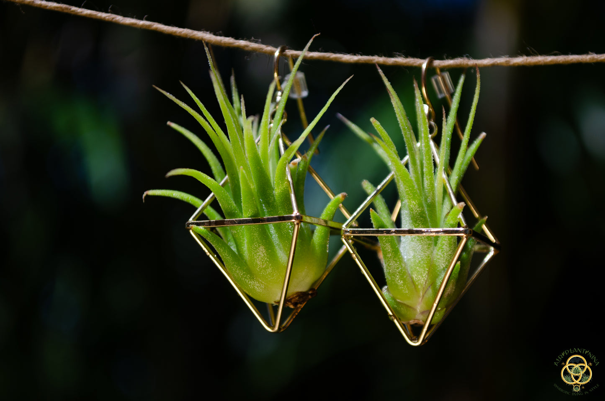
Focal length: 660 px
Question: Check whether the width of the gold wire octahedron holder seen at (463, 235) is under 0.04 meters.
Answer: yes

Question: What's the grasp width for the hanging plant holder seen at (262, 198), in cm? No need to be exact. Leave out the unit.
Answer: 3

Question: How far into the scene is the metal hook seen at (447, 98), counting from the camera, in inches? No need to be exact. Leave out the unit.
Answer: 5

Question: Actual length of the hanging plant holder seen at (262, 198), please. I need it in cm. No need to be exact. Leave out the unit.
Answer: 5

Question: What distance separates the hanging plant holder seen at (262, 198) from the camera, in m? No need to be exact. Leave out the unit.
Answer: 0.11

